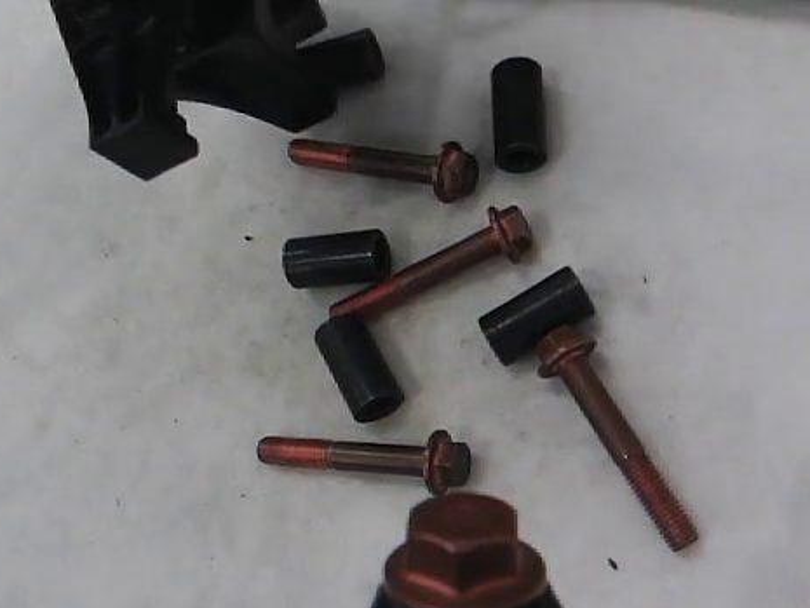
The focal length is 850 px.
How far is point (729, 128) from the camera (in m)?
0.278
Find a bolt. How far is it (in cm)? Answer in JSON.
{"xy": [464, 558], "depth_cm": 9.5}
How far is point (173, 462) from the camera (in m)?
0.305
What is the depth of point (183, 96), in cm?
27.0
